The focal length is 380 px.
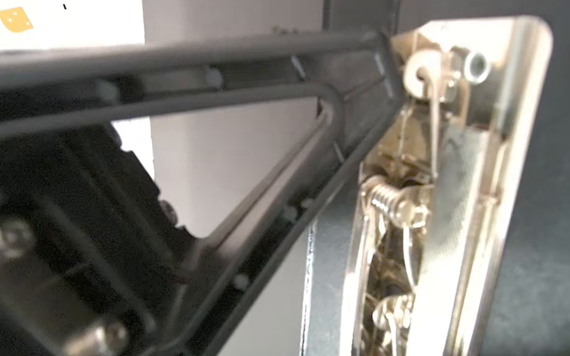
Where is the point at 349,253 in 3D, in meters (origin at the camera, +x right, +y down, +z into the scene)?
(0.017, 0.019, 0.096)

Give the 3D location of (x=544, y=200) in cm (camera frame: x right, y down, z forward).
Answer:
(4.1, 0.3, 5.4)

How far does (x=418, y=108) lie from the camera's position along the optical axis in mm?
73

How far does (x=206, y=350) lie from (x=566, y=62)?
7.3 cm

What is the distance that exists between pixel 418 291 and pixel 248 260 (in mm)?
36

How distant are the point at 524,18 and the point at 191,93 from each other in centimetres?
5.3

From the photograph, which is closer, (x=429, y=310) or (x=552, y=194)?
(x=552, y=194)

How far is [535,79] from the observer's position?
54 mm

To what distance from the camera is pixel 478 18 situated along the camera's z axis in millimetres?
62

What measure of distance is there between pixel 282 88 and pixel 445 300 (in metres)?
0.05

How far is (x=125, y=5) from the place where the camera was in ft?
1.73

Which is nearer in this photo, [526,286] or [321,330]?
[526,286]

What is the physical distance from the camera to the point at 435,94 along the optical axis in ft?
0.22

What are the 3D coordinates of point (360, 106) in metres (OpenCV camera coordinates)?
(0.015, -0.012, 0.072)

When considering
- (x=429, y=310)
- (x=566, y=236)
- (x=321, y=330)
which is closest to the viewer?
(x=566, y=236)

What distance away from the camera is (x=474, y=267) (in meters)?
0.07

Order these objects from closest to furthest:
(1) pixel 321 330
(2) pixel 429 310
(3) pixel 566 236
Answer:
1. (3) pixel 566 236
2. (2) pixel 429 310
3. (1) pixel 321 330

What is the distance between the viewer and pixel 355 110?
73mm

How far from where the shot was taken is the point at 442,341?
70mm

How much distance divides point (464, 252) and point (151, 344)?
58 millimetres

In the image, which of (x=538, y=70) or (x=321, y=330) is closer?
(x=538, y=70)

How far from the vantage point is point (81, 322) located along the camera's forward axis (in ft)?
0.22
